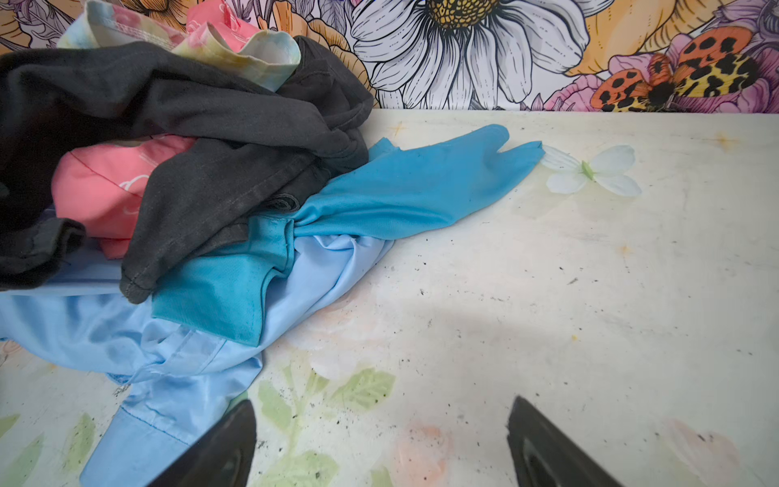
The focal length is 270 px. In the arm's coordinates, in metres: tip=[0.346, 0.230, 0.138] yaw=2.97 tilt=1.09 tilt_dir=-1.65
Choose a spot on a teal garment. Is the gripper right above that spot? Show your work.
Teal garment: at (420, 188)
Where the gripper would land: (411, 438)
Gap right in the picture ≈ 0.028 m
Gap up in the picture ≈ 0.198 m
Picture right, in the arm's axes = (cos(yaw), sin(yaw)) = (cos(2.97), sin(2.97)) = (-0.985, 0.171)
Picture up, in the arm's axes = (-sin(yaw), cos(yaw)) = (-0.171, -0.985)
Move = gap right × picture right + gap up × picture up = 0.028 × (-0.985, 0.171) + 0.198 × (-0.171, -0.985) = (-0.061, -0.190) m
Target = tip + move = (0.346, 0.230) + (-0.061, -0.190) = (0.285, 0.040) m
Distance to move = √((-0.061)² + (-0.190)²) = 0.200 m
Lined up (within 0.02 m)? 0.200 ≥ 0.02, so no
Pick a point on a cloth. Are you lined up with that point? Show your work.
Cloth: at (188, 371)
Where the gripper would land: (411, 438)
Gap right in the picture ≈ -0.175 m
Gap up in the picture ≈ 0.046 m
Picture right, in the arm's axes = (cos(yaw), sin(yaw)) = (cos(2.97), sin(2.97)) = (-0.985, 0.171)
Picture up, in the arm's axes = (-sin(yaw), cos(yaw)) = (-0.171, -0.985)
Move = gap right × picture right + gap up × picture up = -0.175 × (-0.985, 0.171) + 0.046 × (-0.171, -0.985) = (0.165, -0.075) m
Target = tip + move = (0.346, 0.230) + (0.165, -0.075) = (0.511, 0.155) m
Distance to move = √(0.165² + (-0.075)²) = 0.181 m
Lined up (within 0.02 m)? 0.181 ≥ 0.02, so no
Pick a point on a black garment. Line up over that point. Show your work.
Black garment: at (77, 98)
Where the gripper would land: (411, 438)
Gap right in the picture ≈ -0.207 m
Gap up in the picture ≈ 0.188 m
Picture right, in the arm's axes = (cos(yaw), sin(yaw)) = (cos(2.97), sin(2.97)) = (-0.985, 0.171)
Picture up, in the arm's axes = (-sin(yaw), cos(yaw)) = (-0.171, -0.985)
Move = gap right × picture right + gap up × picture up = -0.207 × (-0.985, 0.171) + 0.188 × (-0.171, -0.985) = (0.172, -0.221) m
Target = tip + move = (0.346, 0.230) + (0.172, -0.221) = (0.518, 0.009) m
Distance to move = √(0.172² + (-0.221)²) = 0.280 m
Lined up already (within 0.02 m)? 0.280 ≥ 0.02, so no
